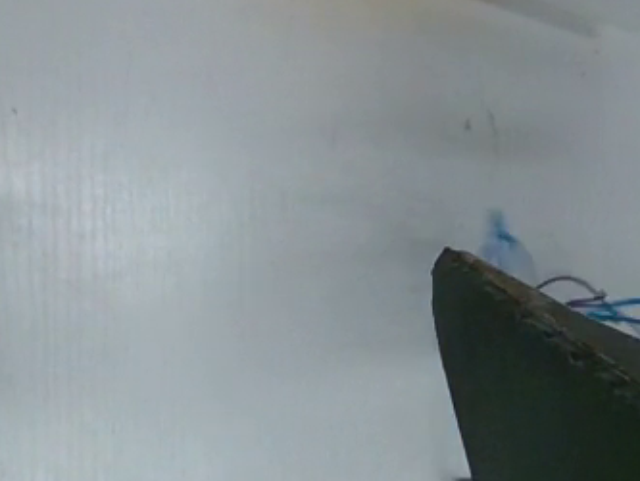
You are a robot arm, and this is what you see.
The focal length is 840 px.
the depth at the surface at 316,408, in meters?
Roughly 0.377 meters.
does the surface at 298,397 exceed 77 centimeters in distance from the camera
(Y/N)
N.
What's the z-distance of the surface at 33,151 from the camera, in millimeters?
That's 303 millimeters.
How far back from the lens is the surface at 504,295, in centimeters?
12.2 centimeters from the camera.
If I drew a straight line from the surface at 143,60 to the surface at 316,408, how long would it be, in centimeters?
The distance is about 17.0 centimeters.
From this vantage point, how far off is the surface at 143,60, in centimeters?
32.5 centimeters, roughly.
